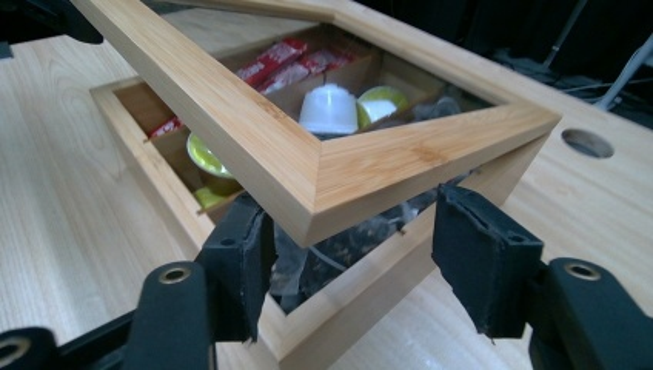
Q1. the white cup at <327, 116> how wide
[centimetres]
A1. 3.8 cm

